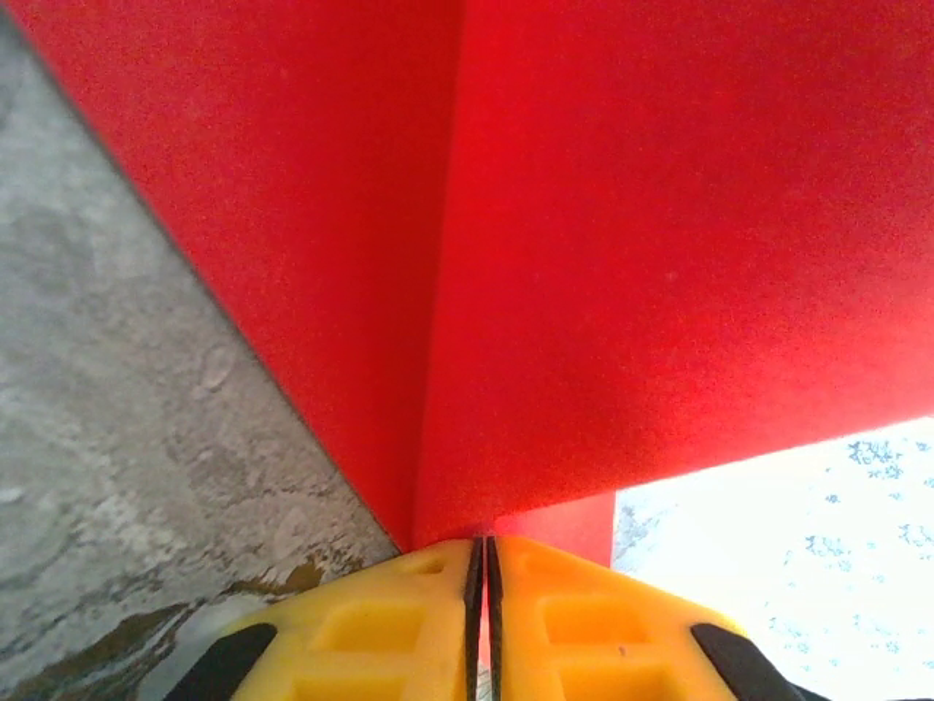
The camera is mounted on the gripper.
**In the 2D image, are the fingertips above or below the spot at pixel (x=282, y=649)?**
above

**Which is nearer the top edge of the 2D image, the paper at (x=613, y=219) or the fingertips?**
the paper at (x=613, y=219)

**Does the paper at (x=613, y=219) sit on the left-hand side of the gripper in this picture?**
nope

